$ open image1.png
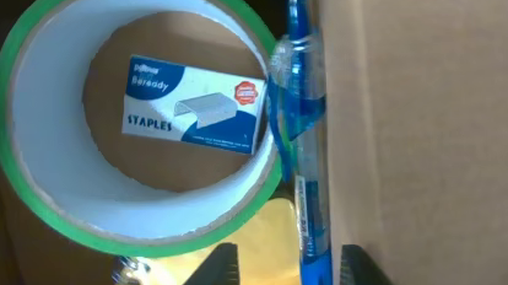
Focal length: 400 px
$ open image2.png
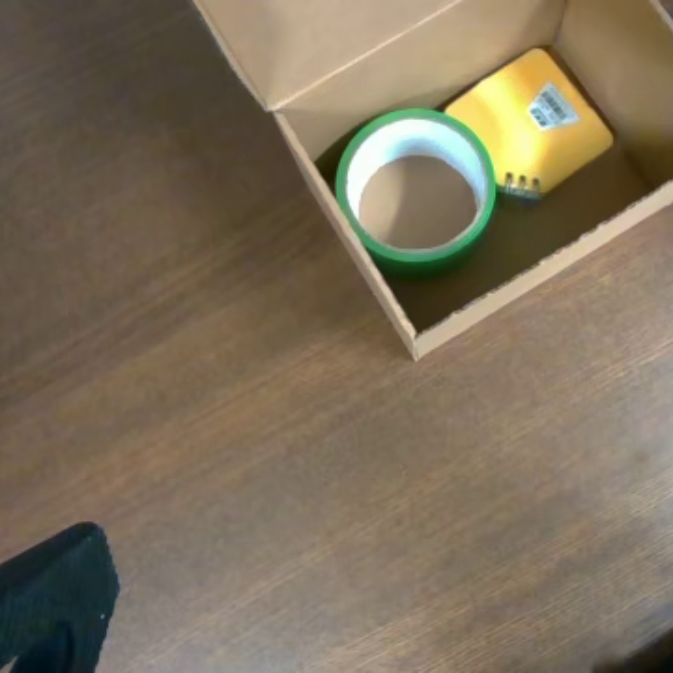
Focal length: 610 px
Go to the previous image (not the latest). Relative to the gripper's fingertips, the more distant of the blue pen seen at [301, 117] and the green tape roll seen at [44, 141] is the green tape roll.
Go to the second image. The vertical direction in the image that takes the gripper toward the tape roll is up.
